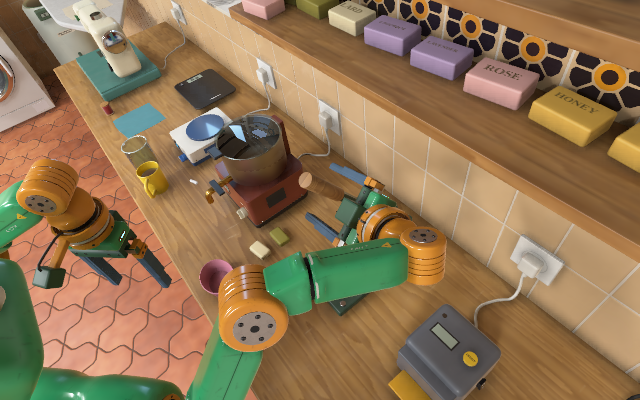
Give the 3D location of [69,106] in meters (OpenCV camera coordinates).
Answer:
(-2.010, -0.750, 3.121)

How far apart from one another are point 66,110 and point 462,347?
11.293 ft

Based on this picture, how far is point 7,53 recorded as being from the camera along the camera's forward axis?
2.738 metres

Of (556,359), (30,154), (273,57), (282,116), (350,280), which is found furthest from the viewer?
(30,154)

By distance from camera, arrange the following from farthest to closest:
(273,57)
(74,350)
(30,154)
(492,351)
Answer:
(30,154), (74,350), (273,57), (492,351)

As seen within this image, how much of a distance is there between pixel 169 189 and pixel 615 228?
1.080 meters

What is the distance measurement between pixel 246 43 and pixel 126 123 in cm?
53.5

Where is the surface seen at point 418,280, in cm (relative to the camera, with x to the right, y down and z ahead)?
(11.1, 9.1, 44.0)

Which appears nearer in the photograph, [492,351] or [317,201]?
[492,351]

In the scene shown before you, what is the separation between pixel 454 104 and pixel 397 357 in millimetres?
508

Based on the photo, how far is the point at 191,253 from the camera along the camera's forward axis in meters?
1.006

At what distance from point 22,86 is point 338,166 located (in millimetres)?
3299

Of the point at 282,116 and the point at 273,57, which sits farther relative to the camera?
the point at 282,116

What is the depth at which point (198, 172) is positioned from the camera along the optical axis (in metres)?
1.199

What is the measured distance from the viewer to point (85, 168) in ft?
8.525

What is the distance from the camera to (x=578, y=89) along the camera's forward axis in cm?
50.2

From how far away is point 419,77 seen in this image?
59.7 centimetres

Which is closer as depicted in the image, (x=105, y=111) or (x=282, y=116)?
(x=282, y=116)

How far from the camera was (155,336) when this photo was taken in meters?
1.772

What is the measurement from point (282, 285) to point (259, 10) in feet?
1.990

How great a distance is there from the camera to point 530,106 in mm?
524

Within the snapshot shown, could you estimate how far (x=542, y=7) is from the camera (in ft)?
1.102

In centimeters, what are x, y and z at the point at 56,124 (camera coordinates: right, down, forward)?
(-201.8, -57.8, 297.8)
